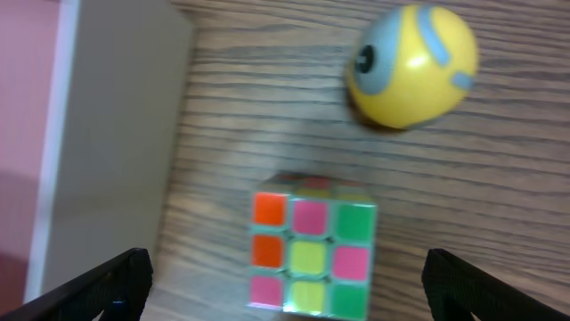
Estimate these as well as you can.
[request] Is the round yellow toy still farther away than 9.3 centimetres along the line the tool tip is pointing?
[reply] No
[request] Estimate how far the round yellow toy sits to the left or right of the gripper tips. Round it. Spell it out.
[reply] Right five centimetres
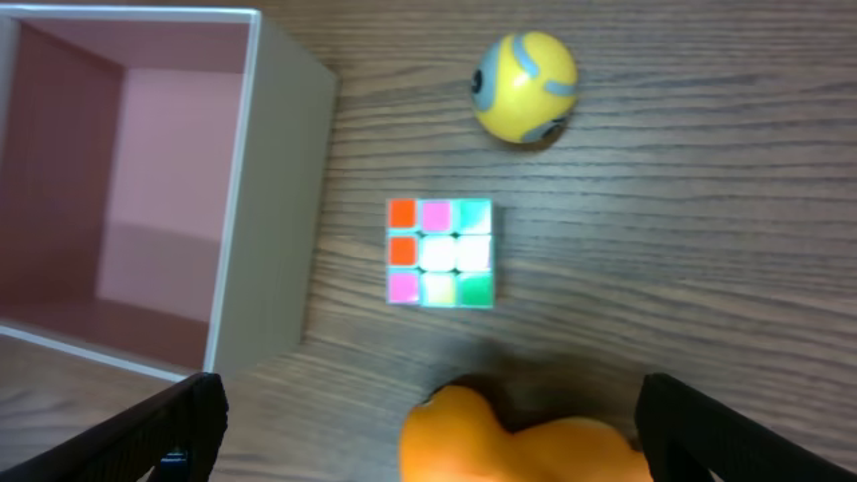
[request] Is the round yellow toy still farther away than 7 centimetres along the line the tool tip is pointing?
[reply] Yes
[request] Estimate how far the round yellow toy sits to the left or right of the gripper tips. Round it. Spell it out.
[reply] Right five centimetres
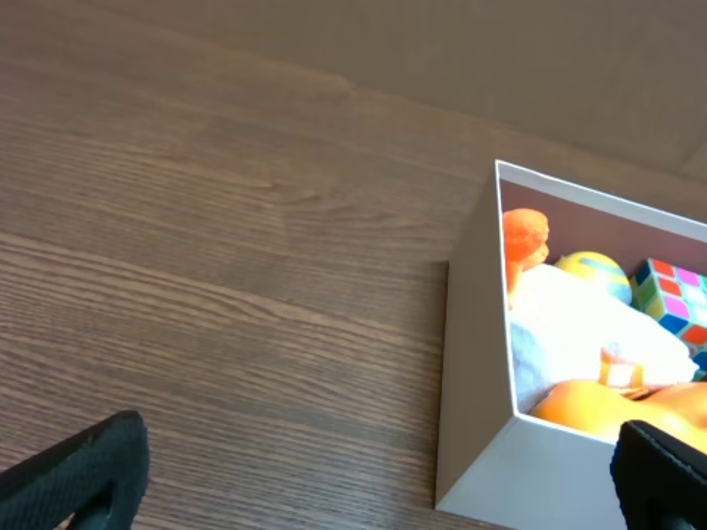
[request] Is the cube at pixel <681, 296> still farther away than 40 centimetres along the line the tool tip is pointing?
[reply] No
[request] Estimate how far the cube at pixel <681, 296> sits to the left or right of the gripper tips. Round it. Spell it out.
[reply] Right twenty centimetres
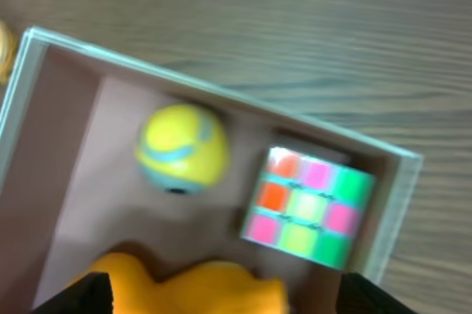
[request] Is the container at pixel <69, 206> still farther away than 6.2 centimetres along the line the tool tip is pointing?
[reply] Yes
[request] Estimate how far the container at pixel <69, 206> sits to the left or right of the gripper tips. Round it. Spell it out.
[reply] Left eleven centimetres
